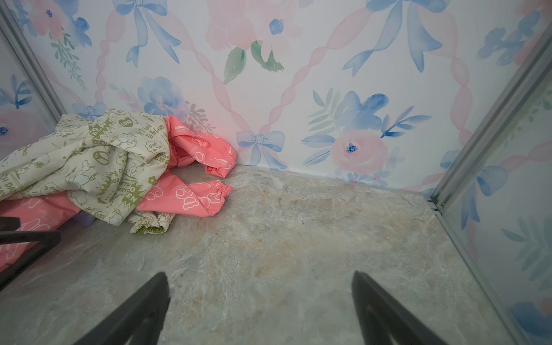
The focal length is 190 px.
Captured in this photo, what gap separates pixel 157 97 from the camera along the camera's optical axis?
53.5 cm

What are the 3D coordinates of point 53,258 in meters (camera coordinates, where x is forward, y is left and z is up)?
(0.321, 0.408, -0.148)

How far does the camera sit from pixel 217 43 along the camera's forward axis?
443 mm

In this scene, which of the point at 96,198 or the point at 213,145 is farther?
the point at 213,145

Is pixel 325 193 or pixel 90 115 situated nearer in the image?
pixel 325 193

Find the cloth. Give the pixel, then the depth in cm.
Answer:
[84,220], 37.0 cm

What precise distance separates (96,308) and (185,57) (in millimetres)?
507

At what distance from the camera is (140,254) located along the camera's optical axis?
34.3cm

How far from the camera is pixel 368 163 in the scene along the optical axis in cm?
55.2

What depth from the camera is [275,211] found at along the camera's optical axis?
17.83 inches

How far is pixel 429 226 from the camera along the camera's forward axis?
460 mm

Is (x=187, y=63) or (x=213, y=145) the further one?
(x=213, y=145)

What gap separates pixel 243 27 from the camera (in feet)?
1.384

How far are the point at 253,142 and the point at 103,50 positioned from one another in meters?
0.460

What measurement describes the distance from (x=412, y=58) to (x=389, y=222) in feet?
1.069

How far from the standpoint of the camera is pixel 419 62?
0.416 metres

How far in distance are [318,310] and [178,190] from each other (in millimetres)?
349

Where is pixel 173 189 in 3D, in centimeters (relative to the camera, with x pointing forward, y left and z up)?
(42.3, 23.4, -3.5)
